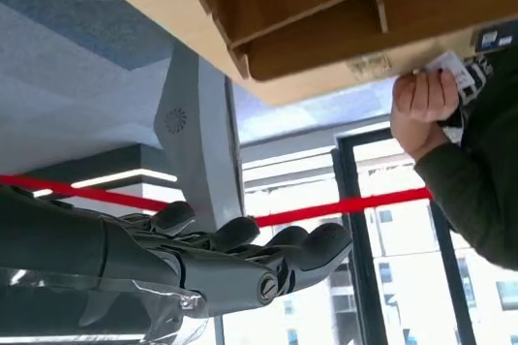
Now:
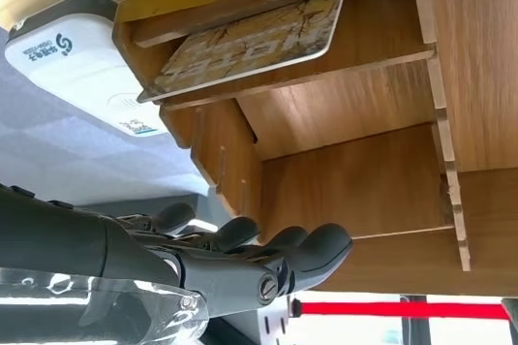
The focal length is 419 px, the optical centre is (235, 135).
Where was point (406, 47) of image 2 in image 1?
out of view
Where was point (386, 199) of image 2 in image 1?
out of view
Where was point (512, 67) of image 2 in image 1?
out of view
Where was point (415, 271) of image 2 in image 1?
[350, 43]
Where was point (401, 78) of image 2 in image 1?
out of view
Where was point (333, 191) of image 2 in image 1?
out of view
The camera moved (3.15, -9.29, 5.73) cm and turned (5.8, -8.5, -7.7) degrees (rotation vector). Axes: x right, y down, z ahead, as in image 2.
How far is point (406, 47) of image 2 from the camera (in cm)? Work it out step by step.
Match in image 1: out of view, so can't triangulate
Estimated depth ≈ 13.5 cm
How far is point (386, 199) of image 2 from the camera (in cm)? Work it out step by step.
Match in image 1: out of view, so can't triangulate
Estimated depth ≈ 20.4 cm
